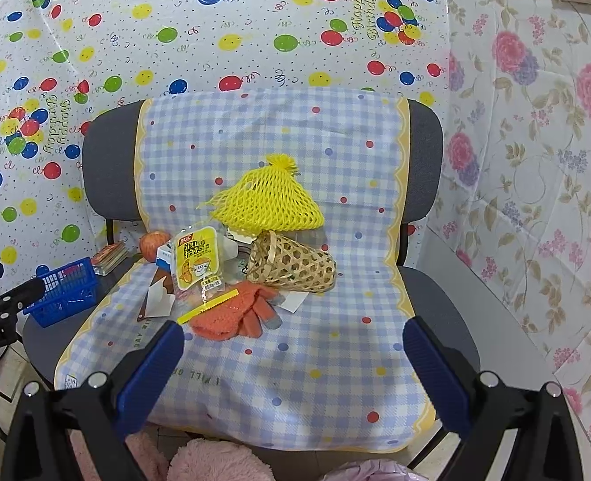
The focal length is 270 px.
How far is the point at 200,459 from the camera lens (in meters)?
0.241

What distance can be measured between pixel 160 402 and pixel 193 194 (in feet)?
1.284

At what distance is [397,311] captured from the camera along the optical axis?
0.428m

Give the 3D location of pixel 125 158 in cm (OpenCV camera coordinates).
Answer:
(-38.1, -18.6, 50.4)

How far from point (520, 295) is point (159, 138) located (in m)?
0.856

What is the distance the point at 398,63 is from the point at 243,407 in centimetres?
75.4

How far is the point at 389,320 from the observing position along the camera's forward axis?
41.2 cm

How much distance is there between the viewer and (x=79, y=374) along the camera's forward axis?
274 mm

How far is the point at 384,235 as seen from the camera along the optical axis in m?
0.562

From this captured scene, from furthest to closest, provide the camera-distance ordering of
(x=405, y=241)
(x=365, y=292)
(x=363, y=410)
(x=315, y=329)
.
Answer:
1. (x=405, y=241)
2. (x=365, y=292)
3. (x=315, y=329)
4. (x=363, y=410)

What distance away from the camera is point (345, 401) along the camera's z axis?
0.290 m

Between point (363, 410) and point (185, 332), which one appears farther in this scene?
point (185, 332)

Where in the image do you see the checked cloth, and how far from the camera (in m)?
(293, 374), 0.323 m

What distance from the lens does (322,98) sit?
48.7 cm

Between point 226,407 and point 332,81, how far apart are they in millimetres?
641

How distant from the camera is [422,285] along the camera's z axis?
1.588 ft

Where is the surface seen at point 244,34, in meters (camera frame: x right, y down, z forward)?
(-0.109, -0.450, 0.459)

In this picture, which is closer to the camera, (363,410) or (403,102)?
(363,410)
